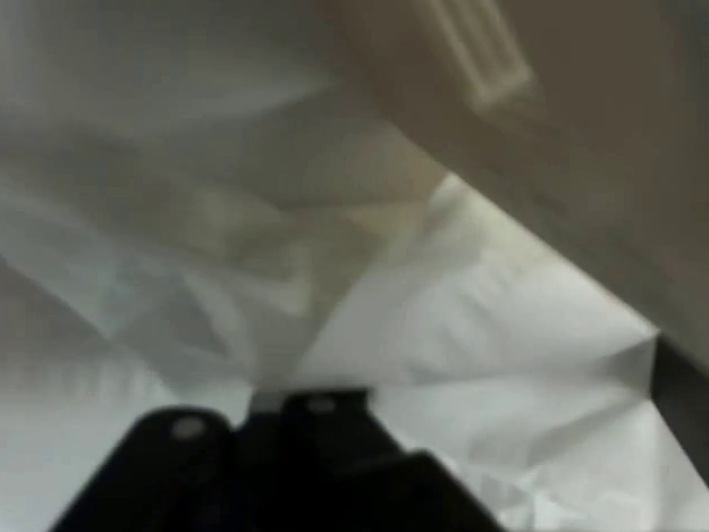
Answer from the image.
the spot at pixel (311,94) camera distance: 17.0 centimeters.
depth order the spot at pixel (336,407) vs the spot at pixel (101,196) - farther: The spot at pixel (101,196).
the spot at pixel (62,34) depth: 15.9 centimeters.
